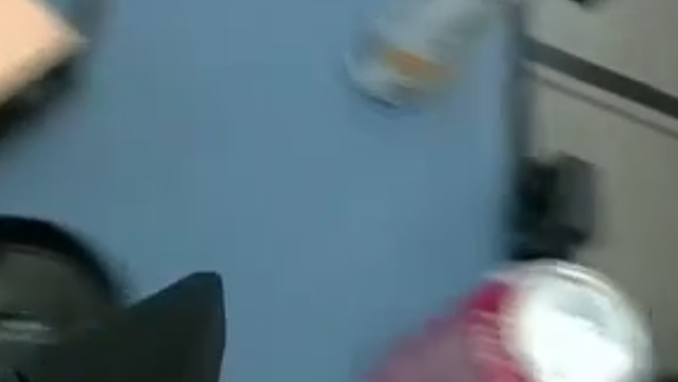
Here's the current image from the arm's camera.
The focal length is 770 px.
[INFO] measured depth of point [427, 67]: 0.402 m
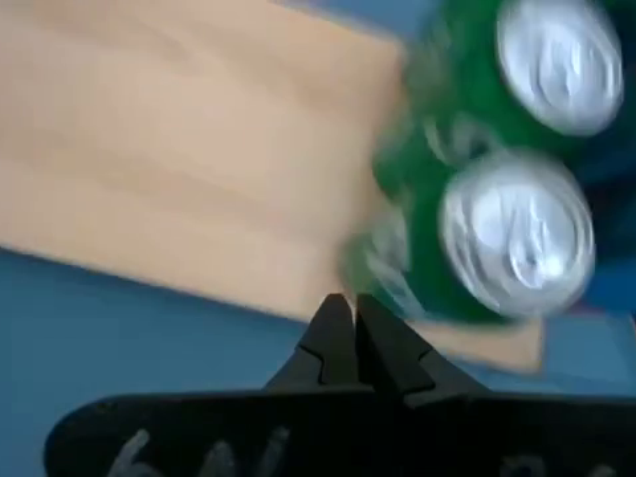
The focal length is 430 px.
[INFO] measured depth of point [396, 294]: 0.170 m
